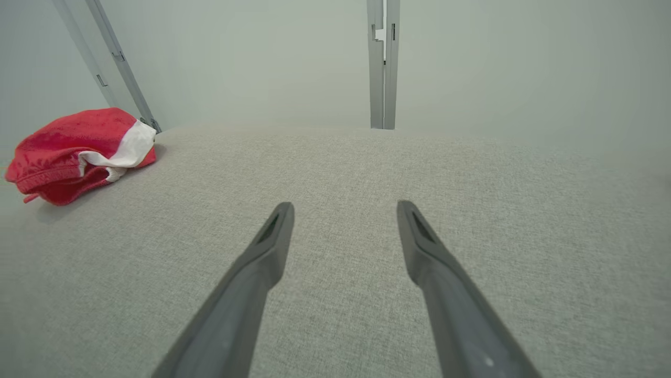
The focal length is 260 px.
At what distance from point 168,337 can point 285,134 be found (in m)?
0.33

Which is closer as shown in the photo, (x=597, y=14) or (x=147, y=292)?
(x=147, y=292)

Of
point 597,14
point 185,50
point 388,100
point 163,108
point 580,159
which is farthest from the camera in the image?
point 163,108

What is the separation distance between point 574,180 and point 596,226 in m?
0.07

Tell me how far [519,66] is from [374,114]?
353 millimetres

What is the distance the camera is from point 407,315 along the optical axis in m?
0.17

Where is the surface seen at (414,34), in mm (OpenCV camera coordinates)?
(186, -356, 597)

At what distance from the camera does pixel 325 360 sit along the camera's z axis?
6.32 inches

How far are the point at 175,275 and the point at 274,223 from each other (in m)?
0.19

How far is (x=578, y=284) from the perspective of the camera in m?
0.18

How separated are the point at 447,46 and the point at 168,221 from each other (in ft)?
2.12

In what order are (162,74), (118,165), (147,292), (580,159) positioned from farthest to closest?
1. (162,74)
2. (118,165)
3. (580,159)
4. (147,292)

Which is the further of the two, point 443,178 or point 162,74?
point 162,74

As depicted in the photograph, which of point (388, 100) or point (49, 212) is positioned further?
point (388, 100)

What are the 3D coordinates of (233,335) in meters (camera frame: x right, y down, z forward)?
(-0.024, 0.035, 0.060)

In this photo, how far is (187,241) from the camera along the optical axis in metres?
0.25

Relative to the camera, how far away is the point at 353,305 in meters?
0.18

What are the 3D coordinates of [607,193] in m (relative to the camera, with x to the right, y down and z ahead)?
(0.274, 0.006, 0.248)

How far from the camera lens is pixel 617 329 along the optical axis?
15.0cm

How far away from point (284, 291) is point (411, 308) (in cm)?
9.3

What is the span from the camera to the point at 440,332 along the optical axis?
2.59 inches

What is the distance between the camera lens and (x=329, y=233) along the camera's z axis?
0.782 feet

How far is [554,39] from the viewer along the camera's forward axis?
50.4 cm
